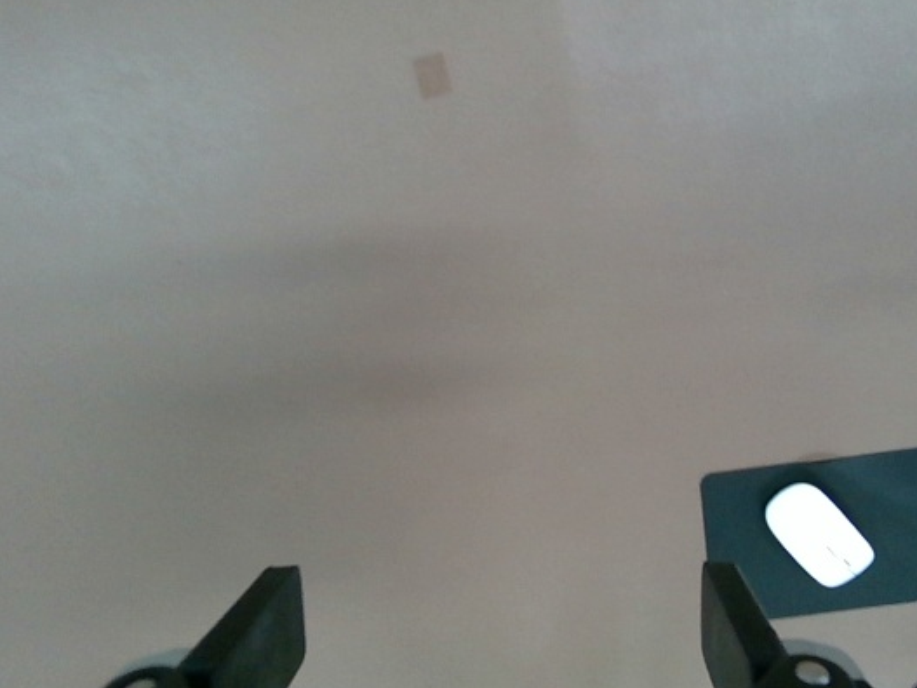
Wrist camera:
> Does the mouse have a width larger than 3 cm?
Yes
